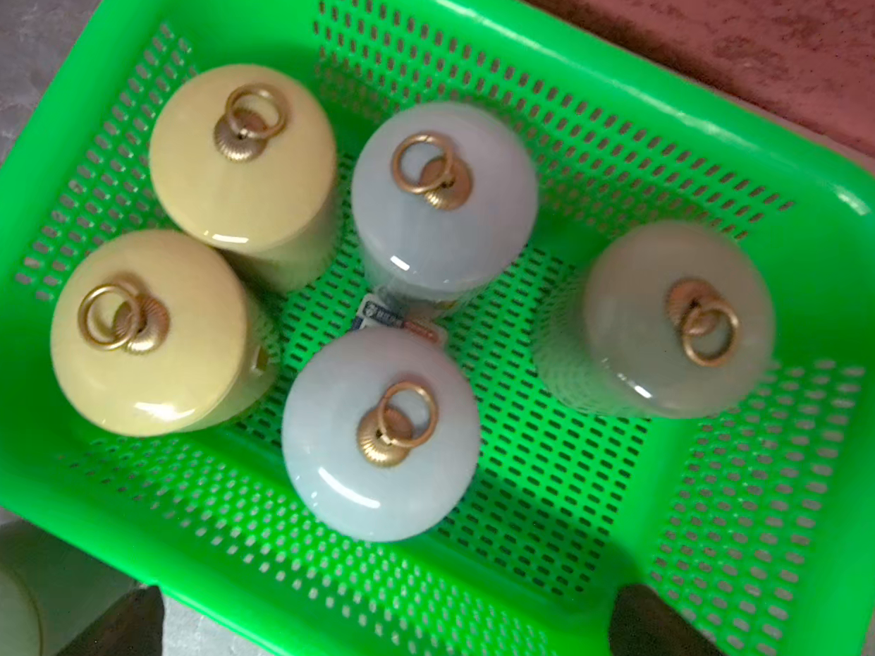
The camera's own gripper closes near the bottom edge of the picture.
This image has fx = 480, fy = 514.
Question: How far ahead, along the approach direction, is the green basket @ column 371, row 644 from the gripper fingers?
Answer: 50mm.

